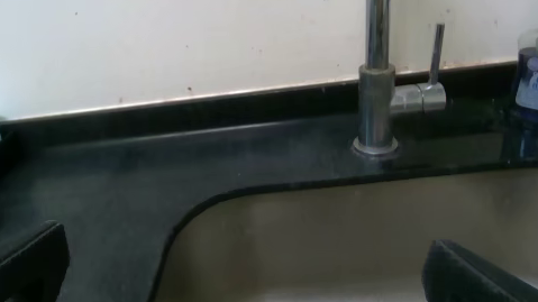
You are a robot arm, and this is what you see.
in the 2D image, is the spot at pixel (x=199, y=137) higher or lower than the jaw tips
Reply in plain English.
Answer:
In the 2D image, the spot at pixel (x=199, y=137) appears higher than the jaw tips.
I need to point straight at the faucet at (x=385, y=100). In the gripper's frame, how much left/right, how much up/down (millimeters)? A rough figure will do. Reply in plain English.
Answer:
Aligning the claw with the faucet at (x=385, y=100) in gripper coordinates takes 143 mm right and 88 mm down.
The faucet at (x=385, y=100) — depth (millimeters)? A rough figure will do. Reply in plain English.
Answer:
The estimated depth of the faucet at (x=385, y=100) from the camera is 389 mm.
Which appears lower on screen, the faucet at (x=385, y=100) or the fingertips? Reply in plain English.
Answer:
In the frame, the fingertips appear lower than the faucet at (x=385, y=100).
